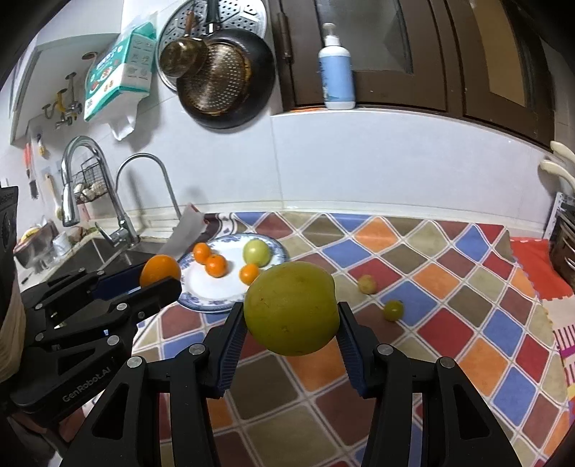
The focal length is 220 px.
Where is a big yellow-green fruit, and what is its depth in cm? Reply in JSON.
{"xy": [292, 308], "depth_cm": 8.5}
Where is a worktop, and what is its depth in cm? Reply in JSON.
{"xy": [424, 287], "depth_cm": 29.4}
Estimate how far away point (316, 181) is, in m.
0.43
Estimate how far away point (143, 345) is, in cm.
25.3
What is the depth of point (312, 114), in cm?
35.3
